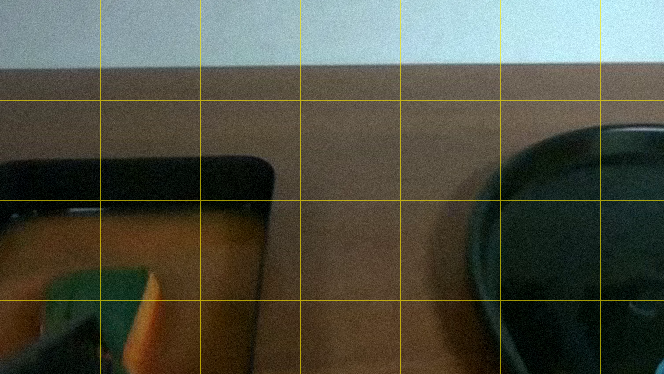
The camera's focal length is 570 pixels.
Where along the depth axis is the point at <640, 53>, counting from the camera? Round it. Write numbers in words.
twenty-four inches
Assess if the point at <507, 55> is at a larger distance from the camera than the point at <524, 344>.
yes
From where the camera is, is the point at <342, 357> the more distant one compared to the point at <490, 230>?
no
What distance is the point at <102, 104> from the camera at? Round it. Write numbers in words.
twenty-two inches
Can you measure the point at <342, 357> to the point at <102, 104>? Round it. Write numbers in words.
fourteen inches
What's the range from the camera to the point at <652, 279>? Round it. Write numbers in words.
thirteen inches
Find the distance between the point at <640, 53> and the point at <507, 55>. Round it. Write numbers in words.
six inches
